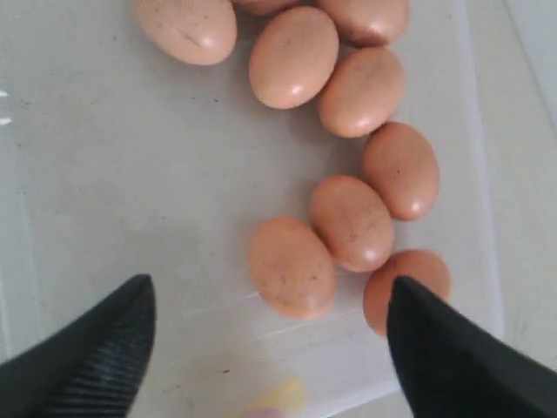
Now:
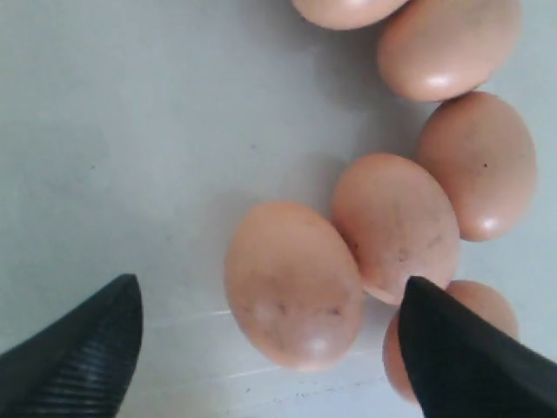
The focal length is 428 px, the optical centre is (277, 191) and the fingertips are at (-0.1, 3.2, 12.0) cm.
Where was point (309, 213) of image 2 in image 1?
[292, 222]
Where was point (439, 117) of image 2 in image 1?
[370, 143]
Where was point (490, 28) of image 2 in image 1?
[379, 87]
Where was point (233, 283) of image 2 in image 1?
[254, 272]
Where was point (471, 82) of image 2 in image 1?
[380, 119]
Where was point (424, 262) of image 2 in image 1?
[366, 240]
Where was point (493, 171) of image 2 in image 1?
[404, 174]
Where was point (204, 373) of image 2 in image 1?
[248, 335]
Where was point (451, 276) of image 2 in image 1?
[391, 248]
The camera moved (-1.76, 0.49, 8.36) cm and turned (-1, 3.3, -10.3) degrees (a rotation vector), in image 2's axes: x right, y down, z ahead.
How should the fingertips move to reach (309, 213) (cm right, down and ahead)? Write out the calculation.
In image 1: (292, 222)
Lens distortion: small
Without the rotation = (292, 222) rotated by (1, -3.3, 10.3) degrees = (262, 215)
Disparity in x = 262 − 309 = -47 px
Pixels from centre = 262 − 277 = -15 px
Depth = (focal length × move right − pixels from centre × move ahead) / disparity = (428 × (-1.76) − (-15) × 8.36) / (-47) = (-753.28 − (-125.4)) / (-47) = -627.88 / (-47) = 13.4 cm
Right of the camera = (x − centre x) × depth / focal length = (309 − 277) × 13.4 / 428 = 1.0 cm
Down from the camera = (y − centre y) × depth / focal length = (213 − 191) × 13.4 / 428 = 0.7 cm
From the fingertips = (right, down, depth) − fingertips = (1.0, 0.7, 13.4) − (-0.1, 3.2, 12.0) = (1.1, -2.5, 1.4) cm
Between the fingers? no
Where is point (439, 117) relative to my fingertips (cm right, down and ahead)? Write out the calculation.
In image 1: (370, 143)
Lens distortion: small
Without the rotation = (370, 143) rotated by (1, -3.3, 10.3) degrees = (352, 151)
Disparity in x = 352 − 439 = -87 px
Pixels from centre = 352 − 277 = 75 px
Depth = (focal length × move right − pixels from centre × move ahead) / disparity = (428 × (-1.76) − 75 × 8.36) / (-87) = (-753.28 − 627) / (-87) = -1380.28 / (-87) = 15.9 cm
Right of the camera = (x − centre x) × depth / focal length = (439 − 277) × 15.9 / 428 = 6.0 cm
Down from the camera = (y − centre y) × depth / focal length = (117 − 191) × 15.9 / 428 = -2.7 cm
From the fingertips = (right, down, depth) − fingertips = (6.0, -2.7, 15.9) − (-0.1, 3.2, 12.0) = (6.1, -5.9, 3.9) cm
Between the fingers? no
